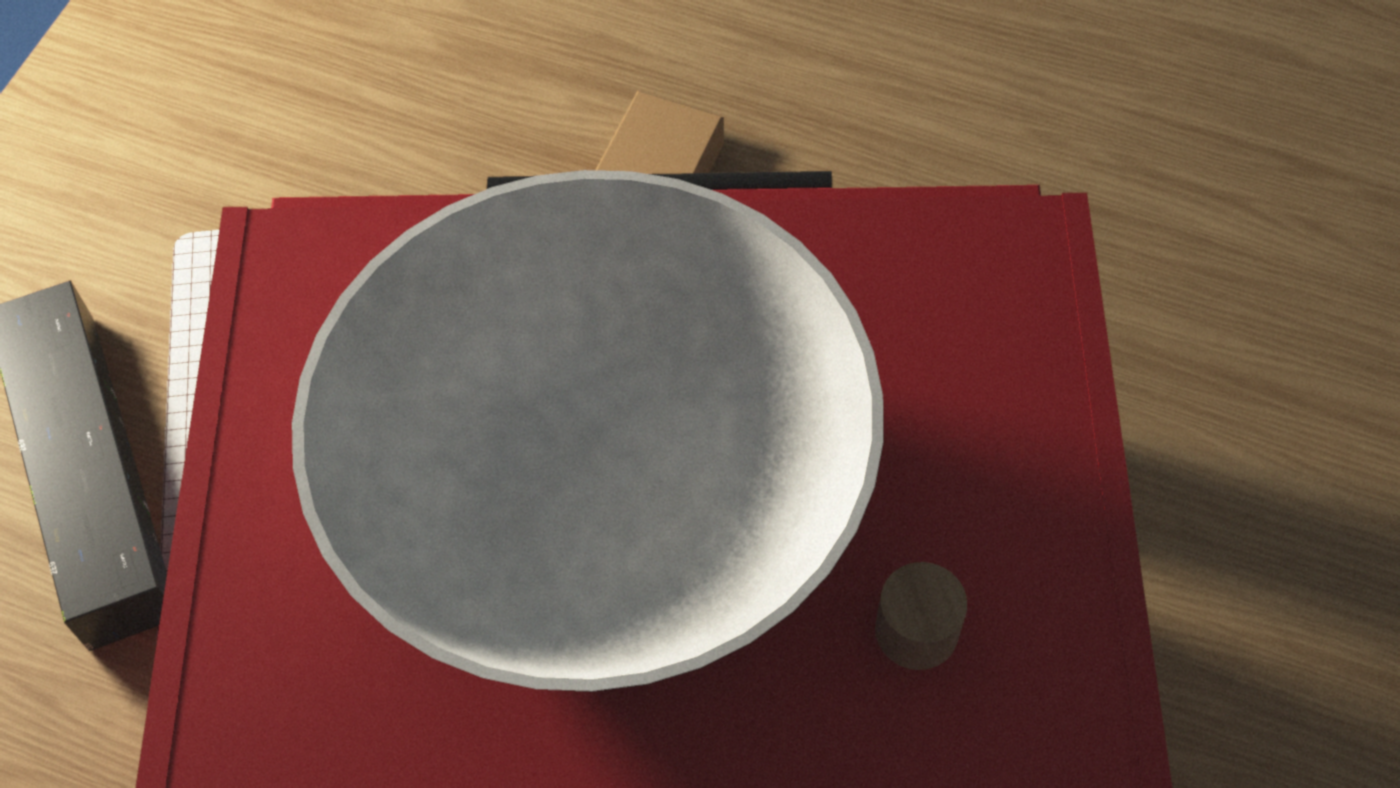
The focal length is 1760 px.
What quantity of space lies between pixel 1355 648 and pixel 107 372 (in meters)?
0.596

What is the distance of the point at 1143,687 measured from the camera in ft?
1.540

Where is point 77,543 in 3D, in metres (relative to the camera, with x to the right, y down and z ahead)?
(-0.275, 0.066, 0.778)

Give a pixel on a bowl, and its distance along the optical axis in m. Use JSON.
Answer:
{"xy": [587, 430], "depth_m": 0.506}

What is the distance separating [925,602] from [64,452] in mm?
486

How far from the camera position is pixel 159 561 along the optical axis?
798 millimetres

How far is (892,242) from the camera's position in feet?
1.775

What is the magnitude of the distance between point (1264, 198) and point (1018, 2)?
17.5 cm

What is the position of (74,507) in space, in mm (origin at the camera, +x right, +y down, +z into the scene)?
(-279, 51, 786)

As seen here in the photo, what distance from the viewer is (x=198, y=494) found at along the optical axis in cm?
50.2

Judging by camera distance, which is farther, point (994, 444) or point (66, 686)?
point (66, 686)

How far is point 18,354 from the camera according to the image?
82.6 centimetres

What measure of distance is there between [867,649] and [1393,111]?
596mm

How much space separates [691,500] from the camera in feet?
1.622

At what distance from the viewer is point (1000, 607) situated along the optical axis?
1.580ft

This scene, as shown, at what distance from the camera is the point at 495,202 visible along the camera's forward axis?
0.500 metres

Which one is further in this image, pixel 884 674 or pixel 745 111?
pixel 745 111

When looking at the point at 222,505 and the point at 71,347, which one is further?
the point at 71,347
